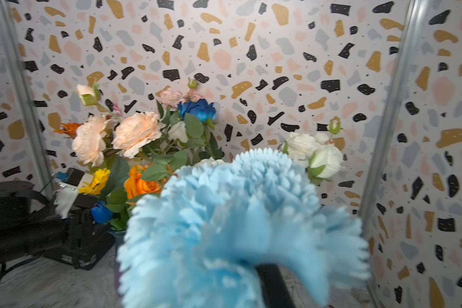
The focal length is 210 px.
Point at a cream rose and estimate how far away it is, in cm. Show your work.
Location: (137, 130)
Endpoints: (126, 118), (145, 144)
Size in pixels = sqrt((145 - 126)^2 + (144 - 118)^2) = 32 px
Real size: about 4.6 cm
Distance from the camera = focal length * real size / size in pixels = 210 * 4.6 / 32 = 30.2 cm
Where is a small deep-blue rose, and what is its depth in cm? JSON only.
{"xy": [203, 110], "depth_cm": 44.8}
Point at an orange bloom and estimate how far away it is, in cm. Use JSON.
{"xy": [137, 186], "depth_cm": 38.1}
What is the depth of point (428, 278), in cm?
47.0
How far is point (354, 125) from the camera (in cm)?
66.0
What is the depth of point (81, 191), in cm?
44.7
